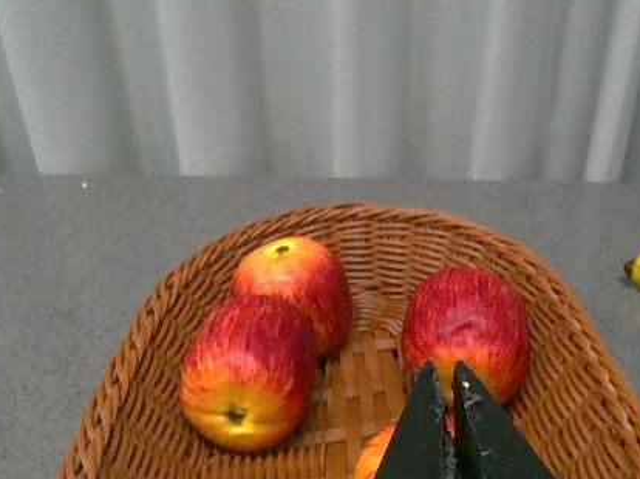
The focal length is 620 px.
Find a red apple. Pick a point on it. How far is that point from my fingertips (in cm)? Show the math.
Where the fingertips would meet: pixel (430, 373), depth ≈ 10.2 cm
Red apple: pixel (464, 314), depth ≈ 31.1 cm
Forward = object depth - fingertip depth = 31.1 - 10.2 = 20.9 cm
Right of the fingertips ≈ 3.5 cm
Down from the fingertips ≈ 1.5 cm
Total distance = √(forward² + right² + down²) = √(20.9² + 3.5² + 1.5²) = 21.2 cm
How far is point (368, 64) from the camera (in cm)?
58.6
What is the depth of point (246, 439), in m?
0.30
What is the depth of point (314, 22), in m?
0.58
